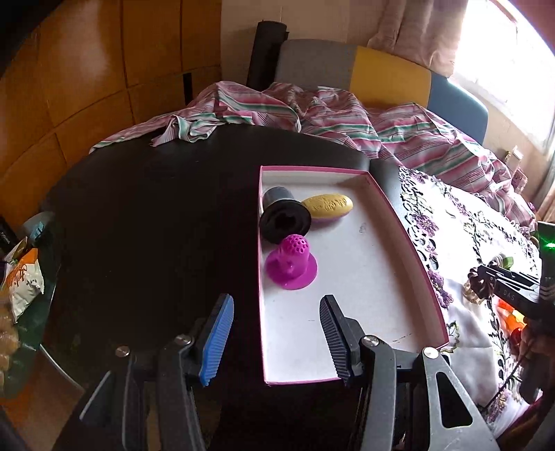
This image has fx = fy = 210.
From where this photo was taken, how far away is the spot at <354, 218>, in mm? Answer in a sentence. Seen from the camera, the spot at <354, 218> lies at a depth of 293mm.
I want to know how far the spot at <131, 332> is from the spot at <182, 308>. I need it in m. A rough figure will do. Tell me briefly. Straight-line distance, the spot at <131, 332> to the spot at <182, 308>: 0.07m.
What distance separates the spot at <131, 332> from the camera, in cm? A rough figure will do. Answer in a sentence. Along the camera's viewing axis, the spot at <131, 332> is 18cm out.
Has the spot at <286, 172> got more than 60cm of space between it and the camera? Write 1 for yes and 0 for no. 0
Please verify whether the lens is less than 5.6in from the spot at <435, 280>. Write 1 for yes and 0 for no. 0
